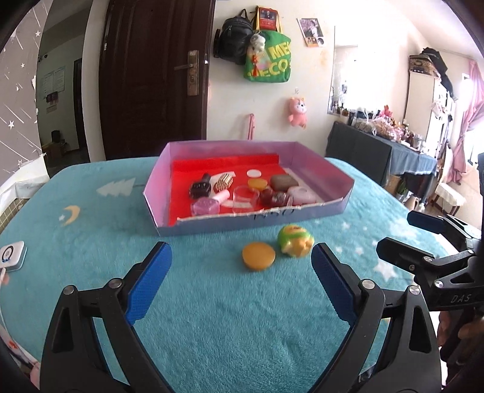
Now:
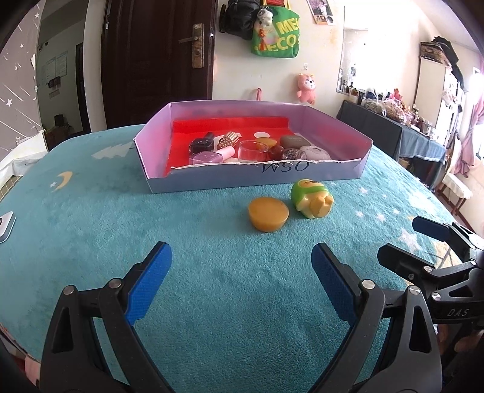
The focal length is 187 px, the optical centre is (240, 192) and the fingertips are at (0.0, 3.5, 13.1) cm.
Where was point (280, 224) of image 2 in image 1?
[268, 265]
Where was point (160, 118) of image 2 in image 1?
[161, 161]
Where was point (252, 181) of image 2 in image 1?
[246, 225]
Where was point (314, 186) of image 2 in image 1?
[296, 233]
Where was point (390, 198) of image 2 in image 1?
[370, 230]
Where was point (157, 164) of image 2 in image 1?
[162, 209]
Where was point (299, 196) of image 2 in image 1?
[284, 242]
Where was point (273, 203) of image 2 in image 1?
[262, 248]
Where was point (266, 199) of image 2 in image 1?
[256, 244]
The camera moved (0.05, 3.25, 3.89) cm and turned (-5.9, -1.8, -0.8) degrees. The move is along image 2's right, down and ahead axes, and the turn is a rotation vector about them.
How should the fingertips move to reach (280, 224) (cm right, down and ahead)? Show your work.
In image 1: (268, 265)
Lens distortion: too large to triangulate
Depth by eye: about 16.1 cm
Right of the camera: about 3.6 cm
Down from the camera: about 2.8 cm
Offset = (right, down, depth) - fingertips = (3.6, 2.8, 16.1) - (0.0, 3.5, 13.1) = (3.6, -0.7, 3.0) cm
Would closing now pinch that exact spot? no
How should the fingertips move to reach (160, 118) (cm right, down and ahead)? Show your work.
In image 1: (161, 161)
Lens distortion: too large to triangulate
Depth by eye: about 26.0 cm
Right of the camera: about -12.6 cm
Down from the camera: about -11.8 cm
Offset = (right, down, depth) - fingertips = (-12.6, -11.8, 26.0) - (0.0, 3.5, 13.1) = (-12.6, -15.3, 12.9) cm
Would closing now pinch that exact spot? no
